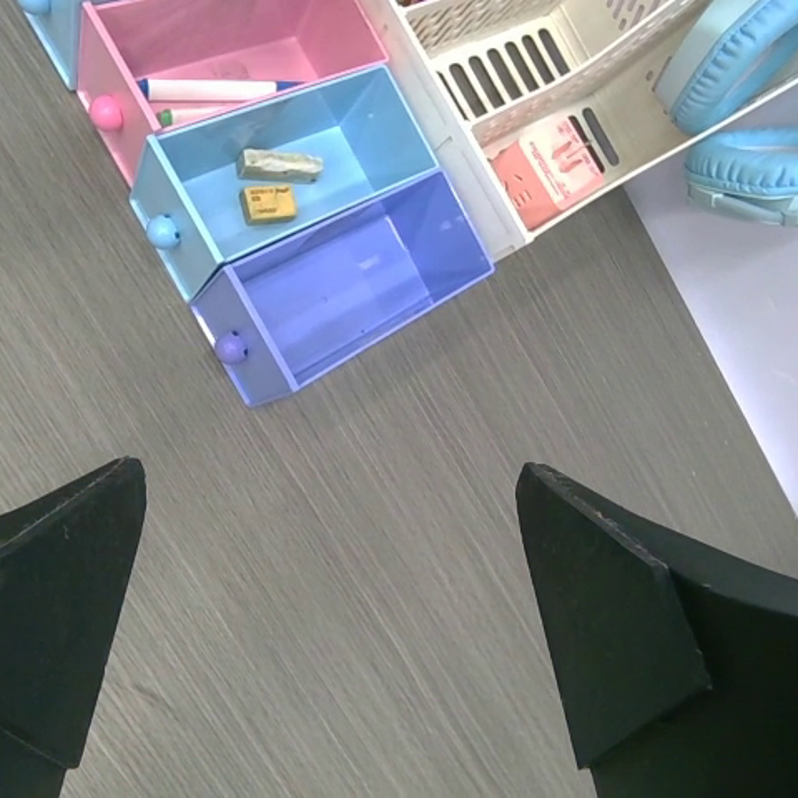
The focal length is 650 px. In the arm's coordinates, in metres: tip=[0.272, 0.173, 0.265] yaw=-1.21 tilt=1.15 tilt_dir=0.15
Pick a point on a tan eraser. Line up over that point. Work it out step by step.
Tan eraser: pixel (258, 165)
Going straight down, the gripper lands at: (148, 520)
Gap right in the image ≈ 0.047 m
Gap up in the image ≈ 0.220 m
Image right, in the arm's axes = (cos(yaw), sin(yaw)) = (cos(-1.21), sin(-1.21)) = (0.353, -0.936)
Image up, in the arm's axes = (-sin(yaw), cos(yaw)) = (0.936, 0.353)
Move = gap right · image right + gap up · image up = 0.047 · (0.353, -0.936) + 0.220 · (0.936, 0.353) = (0.223, 0.034) m
Target = tip + move = (0.272, 0.173) + (0.223, 0.034) = (0.495, 0.207) m
Length of the move = √(0.223² + 0.034²) = 0.226 m
Lined up before moving (within 0.02 m)? 0.226 ≥ 0.02, so no
